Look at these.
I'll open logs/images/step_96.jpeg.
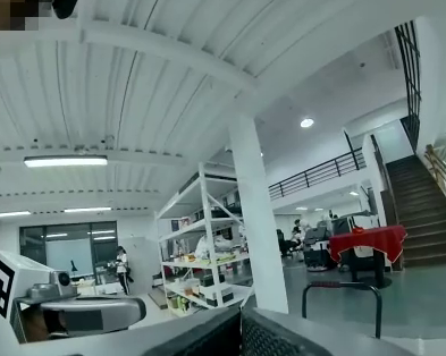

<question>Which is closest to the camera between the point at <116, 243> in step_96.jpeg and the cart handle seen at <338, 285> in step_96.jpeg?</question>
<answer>cart handle seen at <338, 285> in step_96.jpeg</answer>
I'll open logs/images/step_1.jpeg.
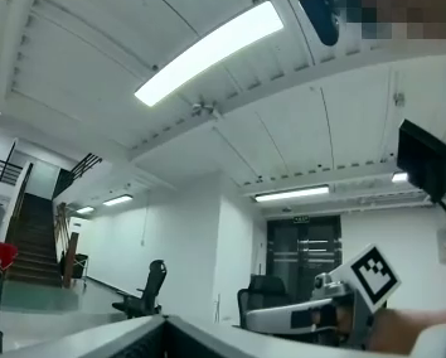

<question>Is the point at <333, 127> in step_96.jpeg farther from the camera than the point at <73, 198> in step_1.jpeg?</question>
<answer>yes</answer>
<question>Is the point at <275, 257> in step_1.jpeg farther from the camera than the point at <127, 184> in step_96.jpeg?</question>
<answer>yes</answer>
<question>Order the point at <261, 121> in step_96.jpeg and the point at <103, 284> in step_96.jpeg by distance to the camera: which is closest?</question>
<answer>point at <103, 284> in step_96.jpeg</answer>
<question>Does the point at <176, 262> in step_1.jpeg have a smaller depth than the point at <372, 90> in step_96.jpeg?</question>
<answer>yes</answer>
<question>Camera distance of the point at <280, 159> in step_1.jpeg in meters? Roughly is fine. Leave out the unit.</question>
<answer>3.1</answer>
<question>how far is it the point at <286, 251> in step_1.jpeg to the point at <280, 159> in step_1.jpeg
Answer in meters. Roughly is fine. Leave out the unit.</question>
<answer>2.8</answer>
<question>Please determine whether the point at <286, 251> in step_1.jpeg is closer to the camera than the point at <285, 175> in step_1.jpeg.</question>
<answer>no</answer>
